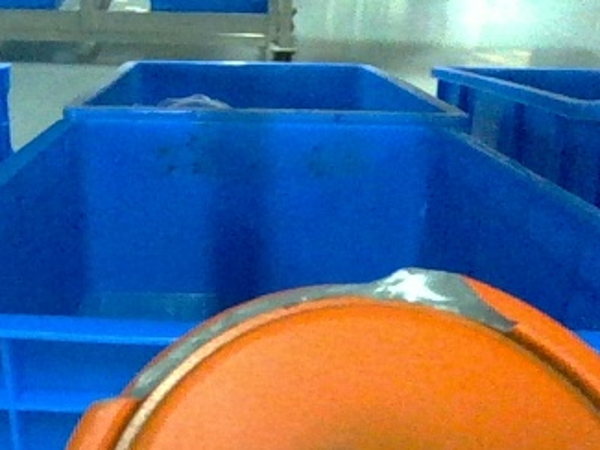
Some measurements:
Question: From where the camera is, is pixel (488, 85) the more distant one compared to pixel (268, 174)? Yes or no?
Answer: Yes.

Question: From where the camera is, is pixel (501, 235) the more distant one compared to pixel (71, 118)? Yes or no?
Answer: No.

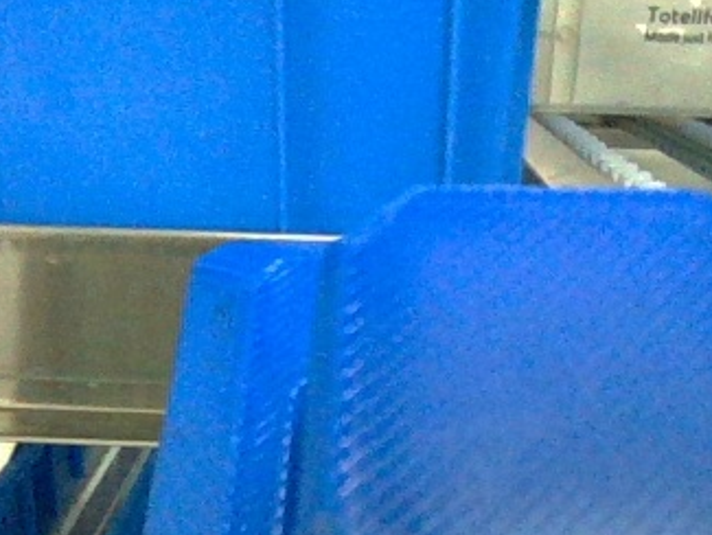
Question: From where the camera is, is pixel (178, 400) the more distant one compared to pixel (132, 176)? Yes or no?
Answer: No.

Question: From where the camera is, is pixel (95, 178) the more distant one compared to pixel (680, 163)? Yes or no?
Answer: No.

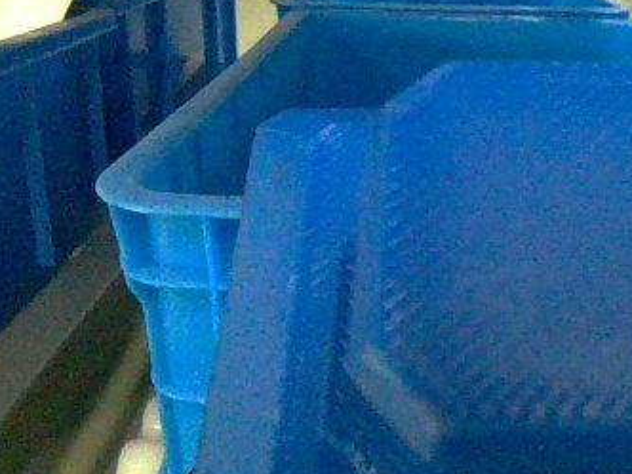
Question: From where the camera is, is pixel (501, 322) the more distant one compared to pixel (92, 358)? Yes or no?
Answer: No.

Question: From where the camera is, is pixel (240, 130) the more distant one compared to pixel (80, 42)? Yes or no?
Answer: No.

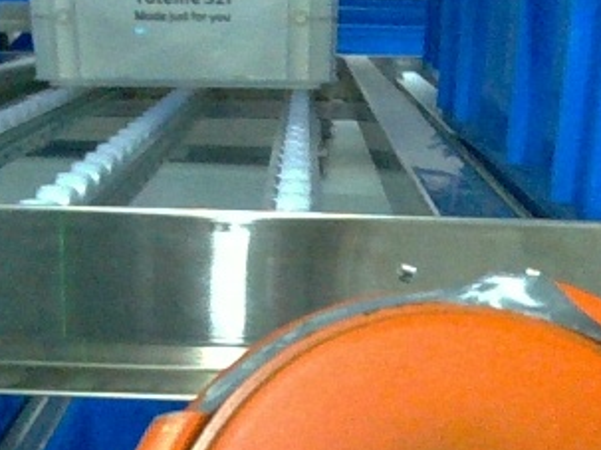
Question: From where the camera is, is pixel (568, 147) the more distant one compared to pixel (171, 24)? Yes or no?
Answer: No.

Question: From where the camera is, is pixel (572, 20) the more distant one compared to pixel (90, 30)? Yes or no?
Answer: No.

